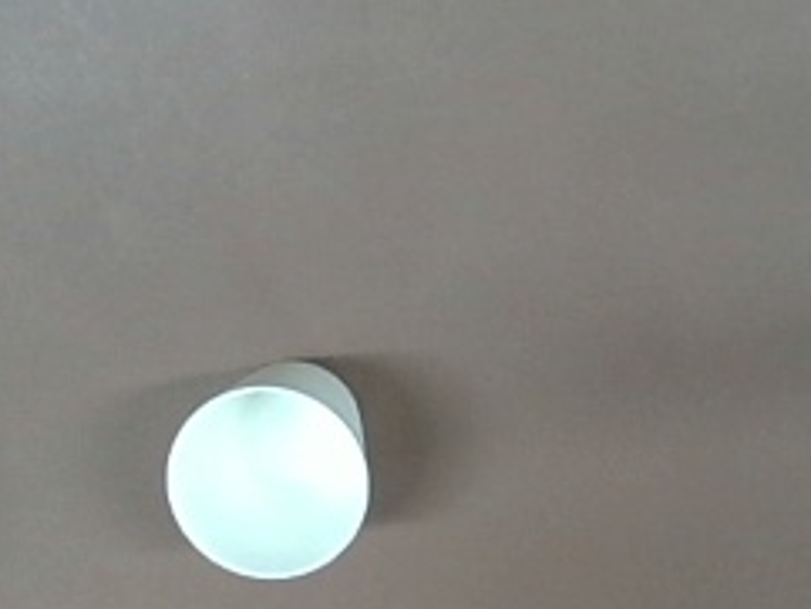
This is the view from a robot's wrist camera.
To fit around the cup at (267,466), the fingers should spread 3.0 inches.
